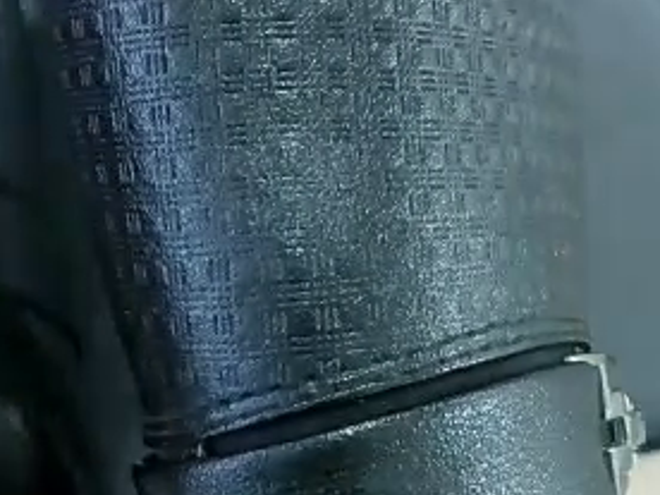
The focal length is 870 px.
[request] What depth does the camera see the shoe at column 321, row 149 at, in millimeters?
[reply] approximately 91 millimeters
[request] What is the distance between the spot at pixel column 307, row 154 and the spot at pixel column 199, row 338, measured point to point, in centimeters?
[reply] approximately 2.3 centimeters
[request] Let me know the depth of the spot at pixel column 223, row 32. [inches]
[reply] approximately 3.6 inches
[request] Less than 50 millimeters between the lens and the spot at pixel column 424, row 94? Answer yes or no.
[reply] no
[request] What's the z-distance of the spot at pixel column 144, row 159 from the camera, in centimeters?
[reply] approximately 9.4 centimeters
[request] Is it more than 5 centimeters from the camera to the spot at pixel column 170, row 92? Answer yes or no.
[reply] yes
